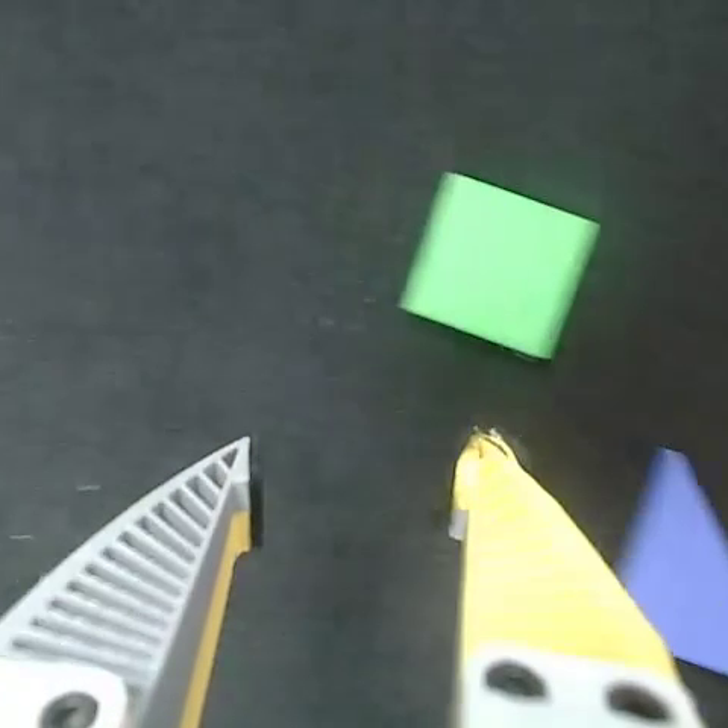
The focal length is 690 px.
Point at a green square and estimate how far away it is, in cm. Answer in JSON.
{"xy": [498, 266], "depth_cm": 16.3}
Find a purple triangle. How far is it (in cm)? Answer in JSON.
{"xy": [698, 575], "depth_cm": 17.0}
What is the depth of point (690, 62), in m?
0.166
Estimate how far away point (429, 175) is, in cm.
17.2
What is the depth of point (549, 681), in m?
0.072
